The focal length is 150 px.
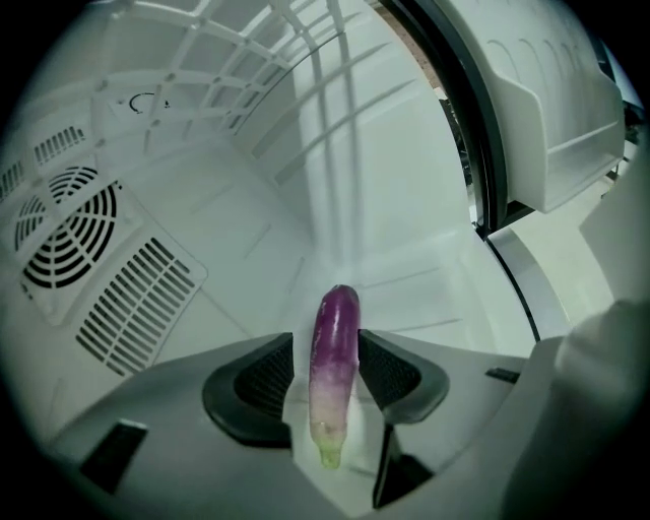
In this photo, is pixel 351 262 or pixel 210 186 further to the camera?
pixel 351 262

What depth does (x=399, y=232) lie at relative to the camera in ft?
0.604

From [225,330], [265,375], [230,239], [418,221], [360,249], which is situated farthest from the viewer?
[360,249]

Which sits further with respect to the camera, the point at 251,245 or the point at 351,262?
the point at 351,262

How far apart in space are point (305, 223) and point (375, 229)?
0.090 metres

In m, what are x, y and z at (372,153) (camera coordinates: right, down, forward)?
(0.044, -0.101, 0.128)

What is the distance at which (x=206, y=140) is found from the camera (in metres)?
0.114

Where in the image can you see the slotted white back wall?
(133, 304)

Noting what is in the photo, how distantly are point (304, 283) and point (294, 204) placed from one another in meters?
0.097

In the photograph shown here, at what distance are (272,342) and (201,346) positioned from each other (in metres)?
0.052

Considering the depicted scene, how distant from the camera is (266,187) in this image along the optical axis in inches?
6.38

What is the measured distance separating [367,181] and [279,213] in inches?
4.14

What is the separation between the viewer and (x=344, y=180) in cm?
15.1

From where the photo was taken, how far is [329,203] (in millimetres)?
173

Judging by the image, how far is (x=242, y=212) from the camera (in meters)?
0.138

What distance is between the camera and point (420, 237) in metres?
0.179

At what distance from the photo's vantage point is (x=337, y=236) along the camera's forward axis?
0.203 meters

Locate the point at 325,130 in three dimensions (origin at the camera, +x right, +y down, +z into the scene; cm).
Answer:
(-0.1, -12.1, 11.9)
